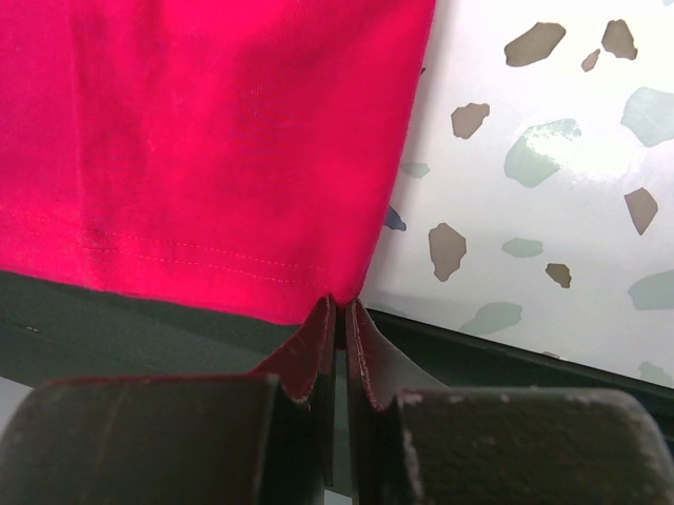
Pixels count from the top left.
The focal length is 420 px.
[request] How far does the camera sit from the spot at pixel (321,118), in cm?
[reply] 12.0cm
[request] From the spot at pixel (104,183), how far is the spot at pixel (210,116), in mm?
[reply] 50mm
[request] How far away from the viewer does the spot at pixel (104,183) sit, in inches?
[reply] 5.7in
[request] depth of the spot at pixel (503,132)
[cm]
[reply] 11.3cm
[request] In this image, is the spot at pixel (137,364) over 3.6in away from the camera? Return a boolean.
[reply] True
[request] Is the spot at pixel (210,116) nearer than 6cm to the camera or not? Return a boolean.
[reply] False
